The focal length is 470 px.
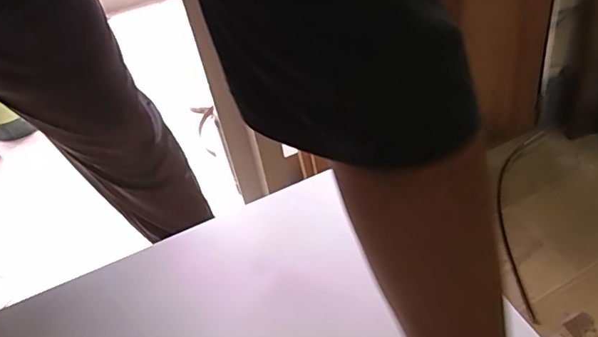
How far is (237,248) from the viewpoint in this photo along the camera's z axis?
20.29 inches

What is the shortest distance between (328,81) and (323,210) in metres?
0.278

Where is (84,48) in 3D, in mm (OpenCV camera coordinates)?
(-229, -125, 560)

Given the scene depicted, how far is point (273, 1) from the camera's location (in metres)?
0.254

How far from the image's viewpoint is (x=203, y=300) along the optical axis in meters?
0.486

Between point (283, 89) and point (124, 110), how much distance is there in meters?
0.394

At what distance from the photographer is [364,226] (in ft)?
0.961

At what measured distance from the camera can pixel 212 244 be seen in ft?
1.701

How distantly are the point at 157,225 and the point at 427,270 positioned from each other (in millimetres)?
585

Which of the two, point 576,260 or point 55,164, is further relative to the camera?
point 55,164

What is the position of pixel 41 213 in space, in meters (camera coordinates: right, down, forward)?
(-0.730, 0.137, 1.435)

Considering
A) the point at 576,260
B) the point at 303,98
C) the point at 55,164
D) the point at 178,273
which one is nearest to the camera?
the point at 303,98

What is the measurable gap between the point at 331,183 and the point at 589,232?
0.715 meters

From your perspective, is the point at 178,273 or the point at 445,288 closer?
the point at 445,288

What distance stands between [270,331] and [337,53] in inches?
12.57

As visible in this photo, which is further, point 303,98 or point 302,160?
point 302,160

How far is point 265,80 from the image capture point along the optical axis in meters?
0.271

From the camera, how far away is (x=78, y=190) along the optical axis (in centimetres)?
153.3

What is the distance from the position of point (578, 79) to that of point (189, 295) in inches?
41.43

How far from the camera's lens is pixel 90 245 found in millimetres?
1480

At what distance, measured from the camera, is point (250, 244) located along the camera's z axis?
0.516m

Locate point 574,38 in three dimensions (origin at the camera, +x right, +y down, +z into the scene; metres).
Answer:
(0.649, -0.300, 1.090)

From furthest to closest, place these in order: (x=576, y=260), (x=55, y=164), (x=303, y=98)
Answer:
(x=55, y=164), (x=576, y=260), (x=303, y=98)
